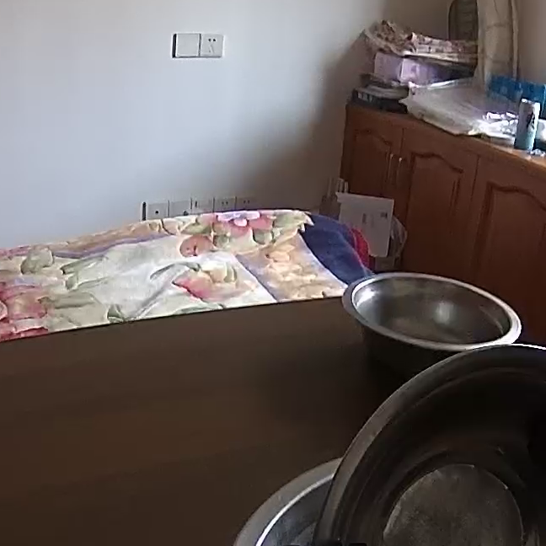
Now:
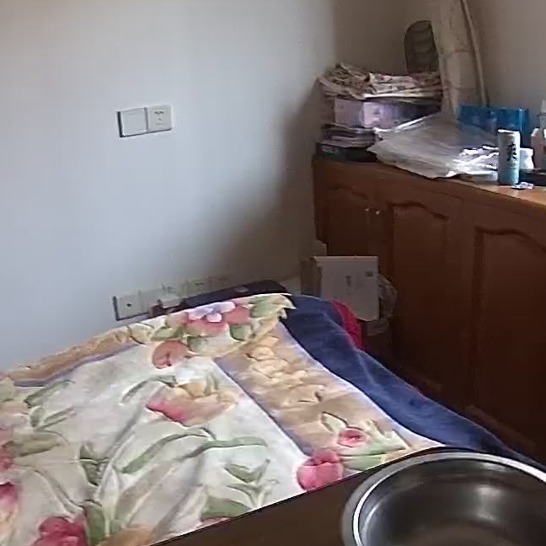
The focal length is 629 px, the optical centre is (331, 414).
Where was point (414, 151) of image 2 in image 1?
[442, 108]
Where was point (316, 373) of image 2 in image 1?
[324, 278]
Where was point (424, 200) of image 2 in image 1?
[444, 153]
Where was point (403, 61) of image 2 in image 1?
[445, 27]
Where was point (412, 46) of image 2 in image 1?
[456, 15]
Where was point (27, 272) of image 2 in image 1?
[67, 168]
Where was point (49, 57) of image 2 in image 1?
out of view
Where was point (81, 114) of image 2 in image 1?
[140, 31]
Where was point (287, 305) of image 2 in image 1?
[307, 221]
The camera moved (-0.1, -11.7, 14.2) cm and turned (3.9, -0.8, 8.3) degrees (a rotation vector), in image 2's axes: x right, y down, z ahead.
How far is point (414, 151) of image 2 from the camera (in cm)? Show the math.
In image 1: (442, 108)
Lens distortion: too large to triangulate
Depth by eye ≈ 172.5 cm
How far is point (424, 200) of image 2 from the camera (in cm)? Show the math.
In image 1: (444, 153)
Lens distortion: too large to triangulate
Depth by eye ≈ 172.8 cm
